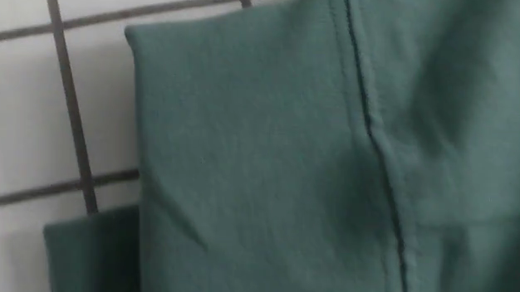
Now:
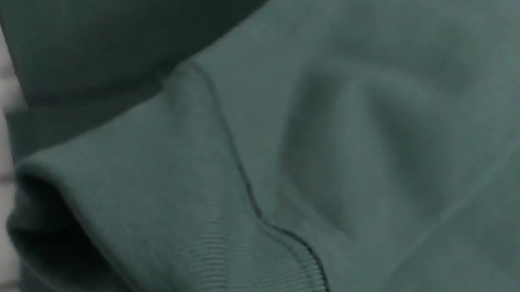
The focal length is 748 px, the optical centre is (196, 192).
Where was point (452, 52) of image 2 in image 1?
out of view
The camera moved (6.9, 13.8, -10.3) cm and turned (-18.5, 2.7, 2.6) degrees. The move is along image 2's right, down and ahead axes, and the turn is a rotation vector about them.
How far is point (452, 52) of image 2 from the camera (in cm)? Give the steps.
Same point in image 1: out of view, so can't triangulate
Depth: about 24.4 cm
